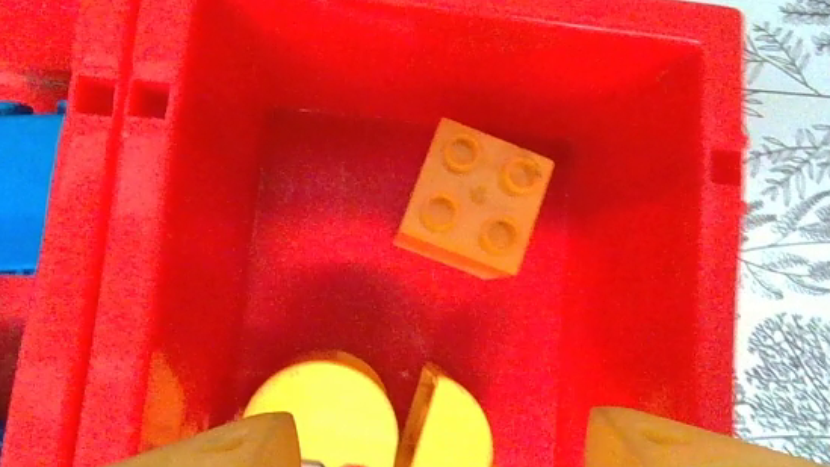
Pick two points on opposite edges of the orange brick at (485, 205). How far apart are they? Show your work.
Real span: about 3.1 cm
Opposite edges: (418, 180), (534, 224)
Span in the image = sqrt((534 - 418)^2 + (224 - 180)^2) = 124 px
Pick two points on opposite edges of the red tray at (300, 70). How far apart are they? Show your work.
Real span: about 11.7 cm
Opposite edges: (111, 216), (734, 312)
Span in the image = sqrt((734 - 111)^2 + (312 - 216)^2) = 630 px
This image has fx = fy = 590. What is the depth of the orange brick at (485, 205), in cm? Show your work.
Distance = focal length * real span / span in the image = 590 * 3.1 / 124 = 14.8 cm
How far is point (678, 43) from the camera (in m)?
0.12
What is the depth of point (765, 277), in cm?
20.0
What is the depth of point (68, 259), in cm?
10.1
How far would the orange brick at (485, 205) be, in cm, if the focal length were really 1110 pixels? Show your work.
Distance = focal length * real span / span in the image = 1110 * 3.1 / 124 = 27.8 cm
